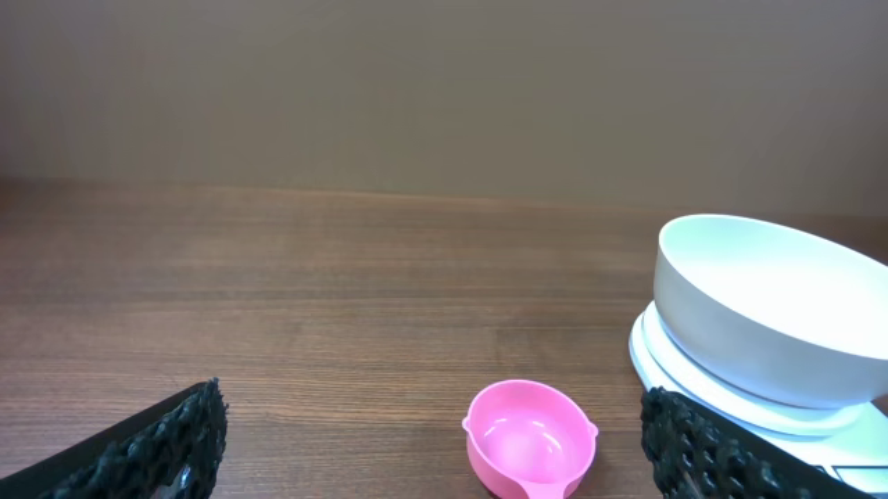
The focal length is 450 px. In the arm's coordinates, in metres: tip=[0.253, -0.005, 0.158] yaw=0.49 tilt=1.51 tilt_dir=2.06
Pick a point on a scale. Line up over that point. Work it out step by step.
Scale: at (834, 437)
Spot straight below the gripper: below the image
Error right in the image ~ 0.253 m
Error up in the image ~ 0.119 m
Image right, in the arm's axes = (cos(yaw), sin(yaw)) = (cos(0.49), sin(0.49)) = (0.882, 0.471)
Image up, in the arm's axes = (-sin(yaw), cos(yaw)) = (-0.471, 0.882)
Move = error right * image right + error up * image up = 0.253 * (0.882, 0.471) + 0.119 * (-0.471, 0.882) = (0.167, 0.224) m
Target = tip + move = (0.253, -0.005) + (0.167, 0.224) = (0.420, 0.219) m
Distance to move = sqrt(0.167**2 + 0.224**2) = 0.279 m
Already lined up (within 0.02 m)? 0.279 >= 0.02, so no
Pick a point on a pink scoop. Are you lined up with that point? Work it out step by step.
Pink scoop: at (532, 431)
Spot straight below the gripper: below the image
Error right in the image ~ 0.065 m
Error up in the image ~ 0.125 m
Image right, in the arm's axes = (cos(yaw), sin(yaw)) = (cos(0.49), sin(0.49)) = (0.882, 0.471)
Image up, in the arm's axes = (-sin(yaw), cos(yaw)) = (-0.471, 0.882)
Move = error right * image right + error up * image up = 0.065 * (0.882, 0.471) + 0.125 * (-0.471, 0.882) = (-0.002, 0.141) m
Target = tip + move = (0.253, -0.005) + (-0.002, 0.141) = (0.251, 0.136) m
Distance to move = sqrt((-0.002)**2 + 0.141**2) = 0.141 m
Lined up (within 0.02 m)? 0.141 >= 0.02, so no
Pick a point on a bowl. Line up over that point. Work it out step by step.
Bowl: at (772, 297)
Spot straight below the gripper: below the image
Error right in the image ~ 0.273 m
Error up in the image ~ 0.232 m
Image right, in the arm's axes = (cos(yaw), sin(yaw)) = (cos(0.49), sin(0.49)) = (0.882, 0.471)
Image up, in the arm's axes = (-sin(yaw), cos(yaw)) = (-0.471, 0.882)
Move = error right * image right + error up * image up = 0.273 * (0.882, 0.471) + 0.232 * (-0.471, 0.882) = (0.132, 0.333) m
Target = tip + move = (0.253, -0.005) + (0.132, 0.333) = (0.385, 0.328) m
Distance to move = sqrt(0.132**2 + 0.333**2) = 0.358 m
Already lined up (within 0.02 m)? 0.358 >= 0.02, so no
